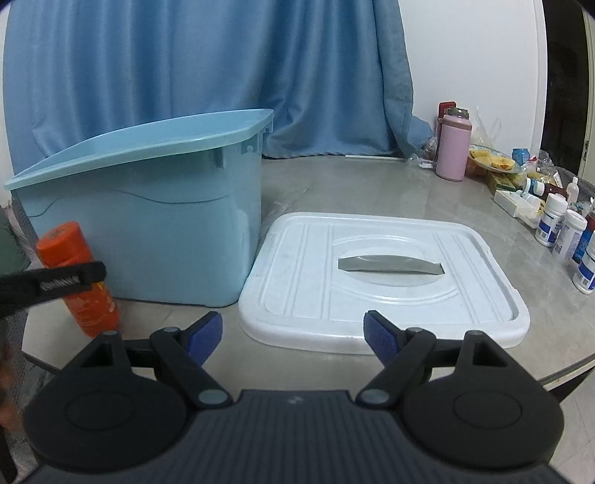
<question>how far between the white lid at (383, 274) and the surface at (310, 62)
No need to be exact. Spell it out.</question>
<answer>sixty-two centimetres</answer>
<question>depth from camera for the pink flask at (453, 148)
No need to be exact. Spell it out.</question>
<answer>fifty-seven centimetres</answer>
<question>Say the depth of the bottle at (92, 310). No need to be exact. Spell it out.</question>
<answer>nineteen centimetres</answer>
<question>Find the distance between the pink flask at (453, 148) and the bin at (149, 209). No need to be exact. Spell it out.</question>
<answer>sixty-seven centimetres</answer>
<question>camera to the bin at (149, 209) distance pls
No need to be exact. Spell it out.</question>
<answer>twenty centimetres</answer>
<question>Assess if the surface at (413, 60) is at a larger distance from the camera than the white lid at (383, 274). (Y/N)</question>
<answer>Y</answer>
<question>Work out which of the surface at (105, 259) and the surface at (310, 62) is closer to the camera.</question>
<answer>the surface at (105, 259)</answer>
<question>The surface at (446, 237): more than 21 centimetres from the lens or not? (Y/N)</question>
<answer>Y</answer>
